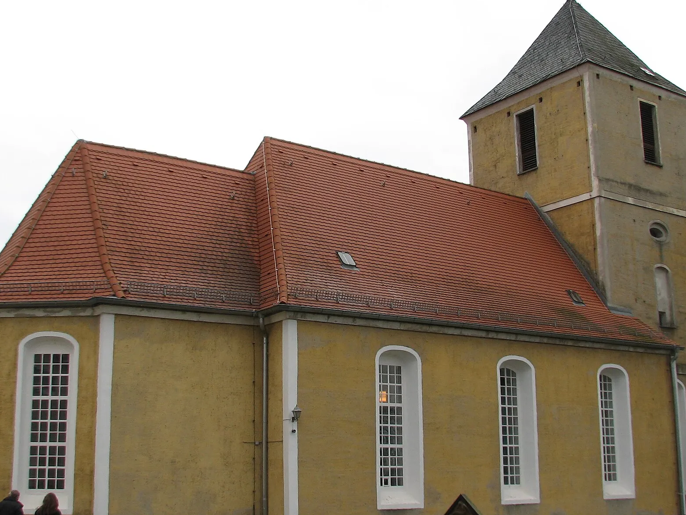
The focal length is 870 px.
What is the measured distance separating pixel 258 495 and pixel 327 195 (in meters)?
7.80

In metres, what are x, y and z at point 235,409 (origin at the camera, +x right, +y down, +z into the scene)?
(-2.22, 3.15, 17.98)

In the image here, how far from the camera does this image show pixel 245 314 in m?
18.4

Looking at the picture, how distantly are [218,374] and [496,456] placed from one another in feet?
22.9

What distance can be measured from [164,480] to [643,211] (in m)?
16.9

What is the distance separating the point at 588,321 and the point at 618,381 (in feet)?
6.44

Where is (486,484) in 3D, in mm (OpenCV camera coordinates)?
(3305, 5225, 20025)

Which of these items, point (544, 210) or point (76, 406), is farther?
point (544, 210)

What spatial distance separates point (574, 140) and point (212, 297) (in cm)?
1376

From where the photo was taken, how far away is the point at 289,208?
20.7 meters

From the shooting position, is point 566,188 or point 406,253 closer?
point 406,253

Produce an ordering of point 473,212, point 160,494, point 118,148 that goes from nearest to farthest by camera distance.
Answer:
point 160,494 → point 118,148 → point 473,212

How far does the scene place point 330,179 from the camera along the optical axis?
890 inches

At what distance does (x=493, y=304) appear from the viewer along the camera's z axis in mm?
21664

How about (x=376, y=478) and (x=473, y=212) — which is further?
(x=473, y=212)

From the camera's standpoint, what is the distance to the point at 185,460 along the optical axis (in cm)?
1711

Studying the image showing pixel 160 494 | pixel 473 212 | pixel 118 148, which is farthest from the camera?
pixel 473 212

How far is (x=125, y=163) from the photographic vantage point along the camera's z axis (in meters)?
20.2

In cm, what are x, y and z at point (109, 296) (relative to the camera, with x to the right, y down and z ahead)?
(-451, 74, 1673)

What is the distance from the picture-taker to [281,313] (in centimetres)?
1797

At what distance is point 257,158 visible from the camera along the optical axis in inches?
895

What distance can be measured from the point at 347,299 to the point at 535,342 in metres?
5.67

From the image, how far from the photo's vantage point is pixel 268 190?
21.0 m
